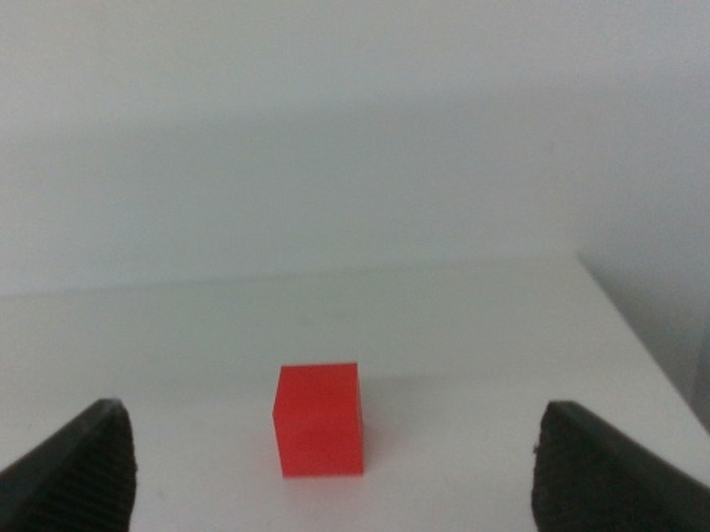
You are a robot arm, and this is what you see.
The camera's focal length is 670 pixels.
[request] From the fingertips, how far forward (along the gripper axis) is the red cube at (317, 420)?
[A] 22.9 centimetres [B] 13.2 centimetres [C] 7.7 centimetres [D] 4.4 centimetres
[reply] [A]
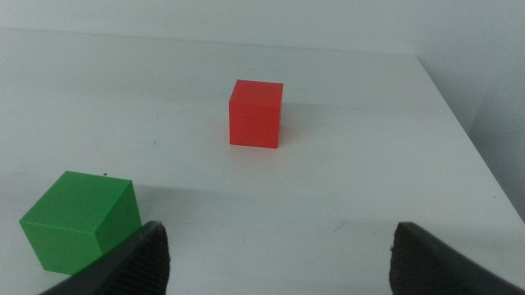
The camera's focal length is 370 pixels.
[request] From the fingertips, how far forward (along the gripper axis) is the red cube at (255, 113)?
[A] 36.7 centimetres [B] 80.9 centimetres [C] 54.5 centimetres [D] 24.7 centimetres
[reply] [D]
